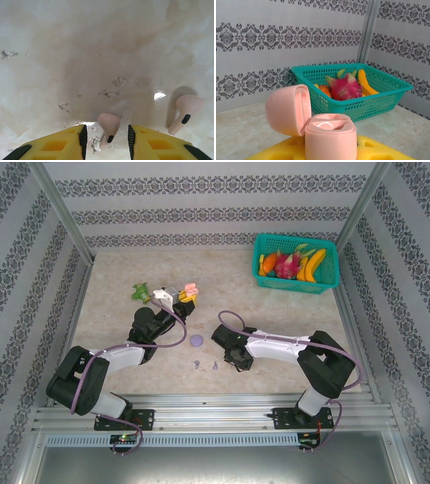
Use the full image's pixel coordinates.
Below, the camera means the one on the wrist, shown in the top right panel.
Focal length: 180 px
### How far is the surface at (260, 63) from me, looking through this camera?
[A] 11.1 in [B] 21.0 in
B

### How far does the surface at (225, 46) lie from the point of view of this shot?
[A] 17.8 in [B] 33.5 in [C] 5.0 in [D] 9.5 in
A

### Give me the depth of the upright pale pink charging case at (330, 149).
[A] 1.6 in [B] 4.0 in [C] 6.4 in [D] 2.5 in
D

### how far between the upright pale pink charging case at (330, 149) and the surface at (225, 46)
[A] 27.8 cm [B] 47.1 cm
B

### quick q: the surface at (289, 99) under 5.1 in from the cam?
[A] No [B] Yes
B

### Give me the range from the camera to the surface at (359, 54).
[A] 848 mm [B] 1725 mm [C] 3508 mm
A

